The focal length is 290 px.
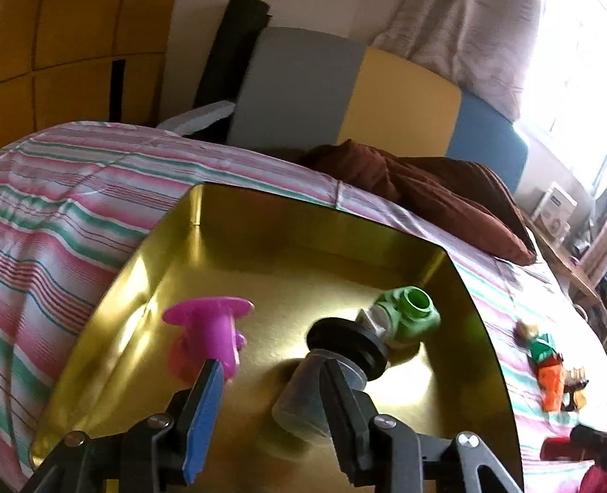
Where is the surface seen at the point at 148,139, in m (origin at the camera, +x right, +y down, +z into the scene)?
(-0.286, -0.218, 0.473)

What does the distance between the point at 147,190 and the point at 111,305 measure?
232 millimetres

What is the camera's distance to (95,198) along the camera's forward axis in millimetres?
290

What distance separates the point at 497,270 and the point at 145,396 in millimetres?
581

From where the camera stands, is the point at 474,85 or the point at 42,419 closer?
the point at 42,419

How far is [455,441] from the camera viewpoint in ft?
0.20

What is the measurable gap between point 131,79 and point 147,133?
0.73m

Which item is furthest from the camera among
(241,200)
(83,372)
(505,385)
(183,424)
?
(241,200)

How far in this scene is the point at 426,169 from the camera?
0.71m

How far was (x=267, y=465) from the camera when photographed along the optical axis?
5.19 inches

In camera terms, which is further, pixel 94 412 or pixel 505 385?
pixel 505 385

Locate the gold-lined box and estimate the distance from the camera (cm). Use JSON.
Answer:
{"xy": [277, 243], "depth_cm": 30.3}

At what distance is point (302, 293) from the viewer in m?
0.26

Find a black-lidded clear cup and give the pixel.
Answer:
(305,398)

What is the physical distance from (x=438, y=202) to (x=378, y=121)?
21.38 inches

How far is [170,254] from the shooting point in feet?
0.76

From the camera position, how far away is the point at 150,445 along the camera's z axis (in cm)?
5.4

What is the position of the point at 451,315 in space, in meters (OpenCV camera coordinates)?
(0.149, 0.063, 0.256)

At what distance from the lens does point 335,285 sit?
0.28 meters
